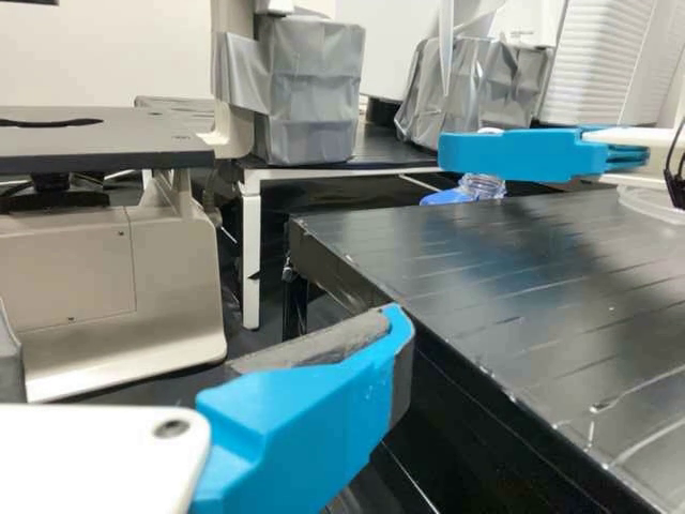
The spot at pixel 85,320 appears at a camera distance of 34.2 centimetres.
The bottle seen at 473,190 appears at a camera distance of 37.7 centimetres.
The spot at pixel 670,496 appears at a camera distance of 11.2 centimetres.
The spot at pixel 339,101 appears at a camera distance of 39.2 centimetres.
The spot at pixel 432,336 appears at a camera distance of 17.5 centimetres.
